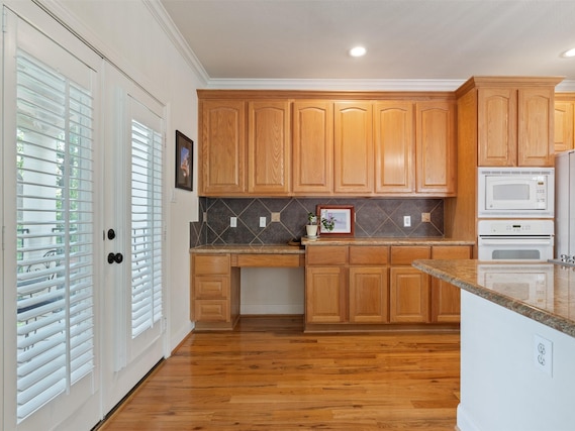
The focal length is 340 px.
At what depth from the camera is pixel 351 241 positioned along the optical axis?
10.6ft

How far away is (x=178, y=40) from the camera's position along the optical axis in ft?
9.04

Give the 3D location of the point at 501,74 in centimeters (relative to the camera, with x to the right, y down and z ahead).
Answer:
(219, -145, 342)

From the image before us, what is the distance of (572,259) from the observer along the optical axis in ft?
4.99

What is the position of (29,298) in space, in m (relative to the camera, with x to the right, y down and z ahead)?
(-0.98, 0.32, 1.32)

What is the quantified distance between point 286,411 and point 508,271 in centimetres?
143

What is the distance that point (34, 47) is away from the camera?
4.40 feet

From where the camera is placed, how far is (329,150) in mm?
3478

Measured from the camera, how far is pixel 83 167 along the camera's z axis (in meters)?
1.65

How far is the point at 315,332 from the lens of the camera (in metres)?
3.25

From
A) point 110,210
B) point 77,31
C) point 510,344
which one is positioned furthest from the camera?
point 110,210

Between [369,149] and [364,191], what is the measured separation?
428 mm

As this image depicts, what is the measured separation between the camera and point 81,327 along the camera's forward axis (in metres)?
1.62

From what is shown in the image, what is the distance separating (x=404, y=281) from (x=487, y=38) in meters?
2.18

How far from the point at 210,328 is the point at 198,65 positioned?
8.33ft

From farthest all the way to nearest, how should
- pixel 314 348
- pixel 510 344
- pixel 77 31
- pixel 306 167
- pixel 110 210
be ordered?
pixel 306 167, pixel 314 348, pixel 110 210, pixel 77 31, pixel 510 344

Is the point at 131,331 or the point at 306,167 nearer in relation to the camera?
the point at 131,331

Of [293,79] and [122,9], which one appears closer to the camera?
[122,9]

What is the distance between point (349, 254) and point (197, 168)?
1.74 meters

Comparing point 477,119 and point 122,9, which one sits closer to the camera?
point 122,9

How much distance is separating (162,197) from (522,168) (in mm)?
3144

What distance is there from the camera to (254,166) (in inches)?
138

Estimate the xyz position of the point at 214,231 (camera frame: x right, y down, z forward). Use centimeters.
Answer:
(-81, 18, 384)
